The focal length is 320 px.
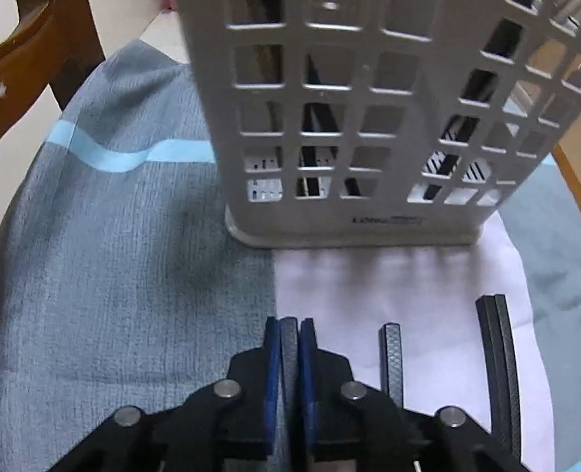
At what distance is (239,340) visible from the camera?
0.409ft

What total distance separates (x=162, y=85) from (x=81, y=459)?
222mm

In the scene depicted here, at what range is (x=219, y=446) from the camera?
0.061m

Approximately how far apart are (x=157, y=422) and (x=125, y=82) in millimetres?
195

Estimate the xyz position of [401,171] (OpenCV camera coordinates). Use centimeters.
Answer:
(3.7, -2.2, 10.1)

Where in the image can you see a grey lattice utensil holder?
(354, 85)

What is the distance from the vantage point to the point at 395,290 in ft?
0.451

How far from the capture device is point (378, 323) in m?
0.130

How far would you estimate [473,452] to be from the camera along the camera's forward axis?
52mm

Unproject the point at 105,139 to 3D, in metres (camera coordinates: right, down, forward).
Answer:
(-0.109, -0.058, 0.161)

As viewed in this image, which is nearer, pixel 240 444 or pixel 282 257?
pixel 240 444

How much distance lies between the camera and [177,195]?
0.157m

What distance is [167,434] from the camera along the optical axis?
0.064 m

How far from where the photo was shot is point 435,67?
0.208 ft

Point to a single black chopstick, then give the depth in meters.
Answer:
(392,356), 0.122 meters

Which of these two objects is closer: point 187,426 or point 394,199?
point 187,426

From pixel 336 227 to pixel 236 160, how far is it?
5.4cm

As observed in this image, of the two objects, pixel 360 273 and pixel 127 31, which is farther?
pixel 127 31

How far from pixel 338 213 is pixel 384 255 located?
0.126ft
